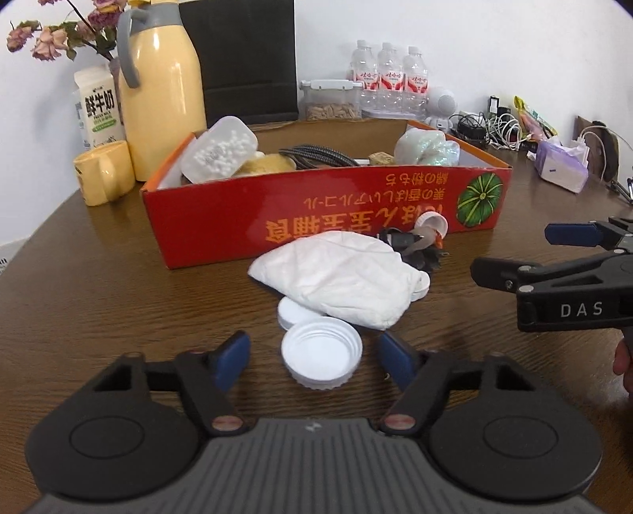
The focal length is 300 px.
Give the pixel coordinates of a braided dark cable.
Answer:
(313, 155)

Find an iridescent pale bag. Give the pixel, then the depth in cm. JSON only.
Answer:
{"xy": [427, 148], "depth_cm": 24.3}

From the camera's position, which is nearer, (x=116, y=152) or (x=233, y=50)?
(x=116, y=152)

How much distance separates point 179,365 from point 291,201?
14.9cm

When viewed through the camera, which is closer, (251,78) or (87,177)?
(87,177)

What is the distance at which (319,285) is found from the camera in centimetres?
18.1

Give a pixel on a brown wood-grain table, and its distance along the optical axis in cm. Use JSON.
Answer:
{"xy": [99, 285], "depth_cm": 21.0}

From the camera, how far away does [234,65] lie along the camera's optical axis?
445 mm

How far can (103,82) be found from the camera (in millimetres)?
356

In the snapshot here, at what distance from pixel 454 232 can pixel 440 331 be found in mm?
131

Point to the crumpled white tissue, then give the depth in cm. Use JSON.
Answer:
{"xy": [340, 276], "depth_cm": 18.4}

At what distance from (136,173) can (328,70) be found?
1.527ft

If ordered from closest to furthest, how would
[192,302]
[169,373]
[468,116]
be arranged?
[169,373]
[192,302]
[468,116]

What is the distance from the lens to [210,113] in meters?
0.490

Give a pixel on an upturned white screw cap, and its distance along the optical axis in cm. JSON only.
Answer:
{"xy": [321, 350], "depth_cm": 14.5}

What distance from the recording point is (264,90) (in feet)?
1.577

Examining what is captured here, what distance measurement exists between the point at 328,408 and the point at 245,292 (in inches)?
4.07

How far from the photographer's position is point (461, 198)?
24.0 centimetres

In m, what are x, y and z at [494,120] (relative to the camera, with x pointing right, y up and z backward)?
(0.489, 0.390, -0.626)

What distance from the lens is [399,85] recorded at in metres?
0.563

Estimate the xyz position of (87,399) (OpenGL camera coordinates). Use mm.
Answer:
(-61, -36, -55)

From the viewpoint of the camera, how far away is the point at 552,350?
14.9 cm
